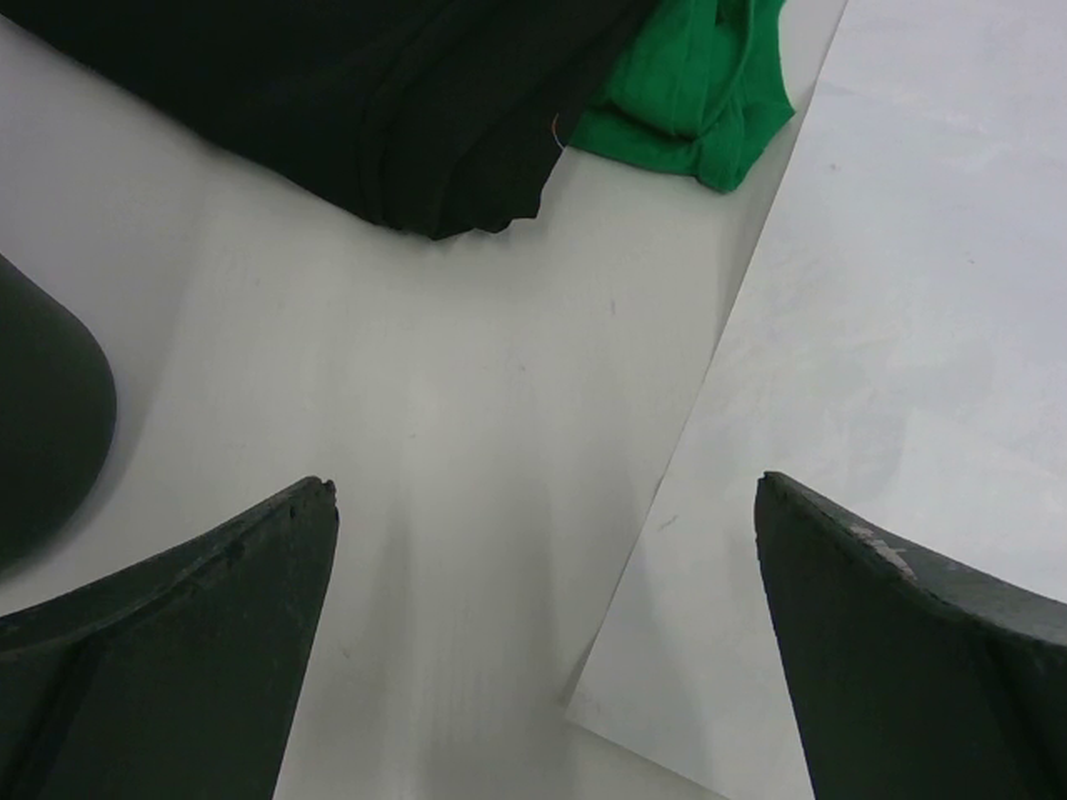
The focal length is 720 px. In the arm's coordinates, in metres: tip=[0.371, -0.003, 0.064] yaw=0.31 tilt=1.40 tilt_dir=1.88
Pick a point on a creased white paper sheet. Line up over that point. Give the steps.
Creased white paper sheet: pixel (981, 367)
Where the gripper would land: (543, 566)
Gap right in the picture ≈ 0.138 m
Gap up in the picture ≈ 0.063 m
Picture right, in the arm's axes = (cos(yaw), sin(yaw)) = (cos(0.31), sin(0.31)) = (0.952, 0.305)
Picture up, in the arm's axes = (-sin(yaw), cos(yaw)) = (-0.305, 0.952)
Move = gap right · picture right + gap up · picture up = 0.138 · (0.952, 0.305) + 0.063 · (-0.305, 0.952) = (0.112, 0.102) m
New position = tip + move = (0.371, -0.003) + (0.112, 0.102) = (0.483, 0.099) m
Length of the move = √(0.112² + 0.102²) = 0.151 m
Lined up to begin with (within 0.02 m)? 0.151 ≥ 0.02, so no
